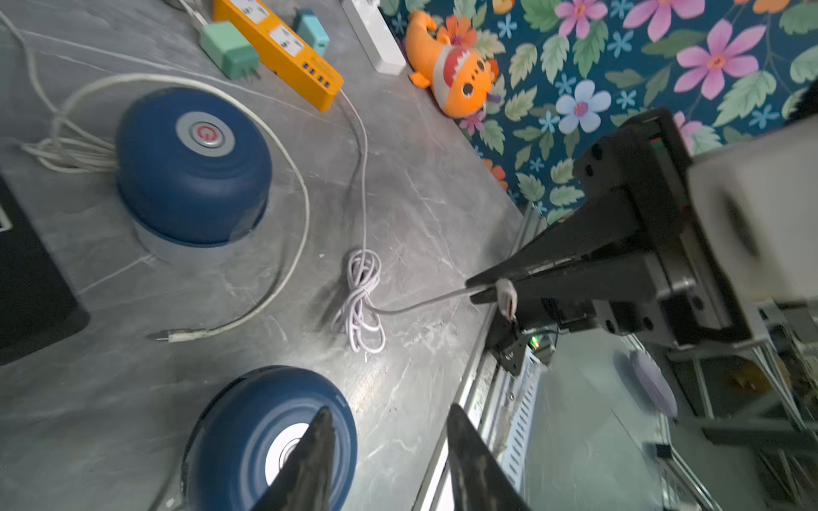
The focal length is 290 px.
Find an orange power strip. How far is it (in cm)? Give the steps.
Pixel: (291, 59)
Opposite edges: (263, 63), (292, 30)
Apparent size = sqrt((292 - 263)^2 + (63 - 30)^2) = 44 px
True size: about 5.6 cm
Depth = focal length * true size / apparent size = 290 * 5.6 / 44 = 36.9 cm
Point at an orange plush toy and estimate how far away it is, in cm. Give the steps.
Pixel: (450, 68)
Opposite edges: (406, 31), (483, 105)
Apparent size = sqrt((483 - 406)^2 + (105 - 31)^2) = 107 px
True size: about 20.0 cm
Depth = focal length * true size / apparent size = 290 * 20.0 / 107 = 54.2 cm
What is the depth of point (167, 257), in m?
0.22
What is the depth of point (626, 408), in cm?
59.0
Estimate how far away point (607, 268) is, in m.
0.12
